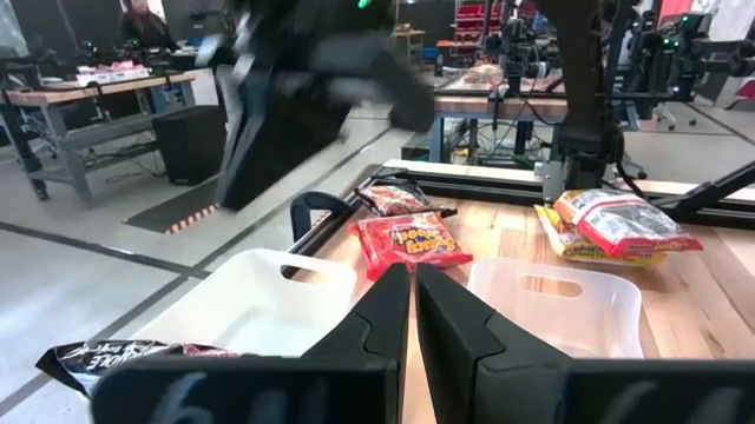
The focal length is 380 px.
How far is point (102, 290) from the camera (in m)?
1.937
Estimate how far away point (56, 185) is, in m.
3.334
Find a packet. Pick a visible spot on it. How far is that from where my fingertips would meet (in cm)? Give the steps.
Where the fingertips would meet: pixel (415, 281), depth ≈ 11.0 cm
Packet: pixel (409, 239), depth ≈ 50.3 cm
Ahead = object depth − fingertip depth = 50.3 − 11.0 = 39.3 cm
Right of the fingertips ≈ 2.9 cm
Down from the fingertips ≈ 1.3 cm
Straight-line distance = √(ahead² + right² + down²) = √(39.3² + 2.9² + 1.3²) = 39.4 cm
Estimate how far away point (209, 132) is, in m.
3.318
